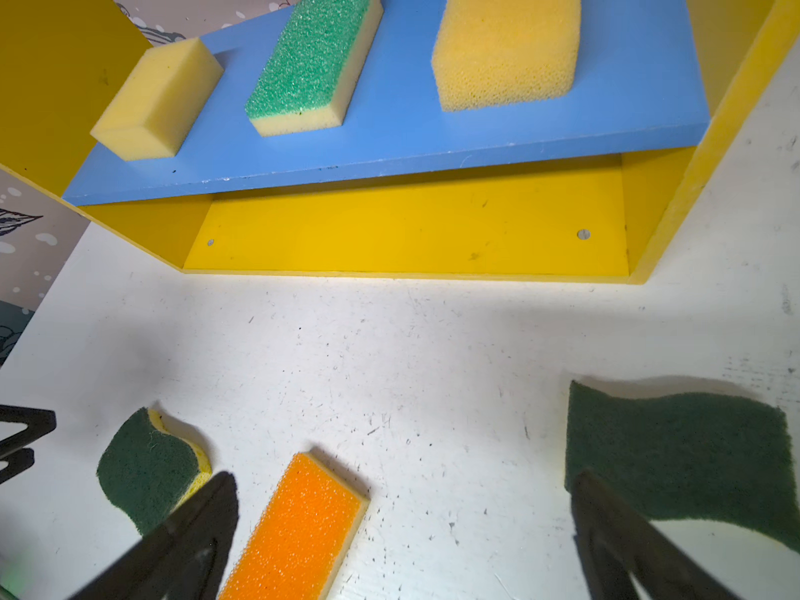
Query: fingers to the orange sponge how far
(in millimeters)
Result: 204 millimeters
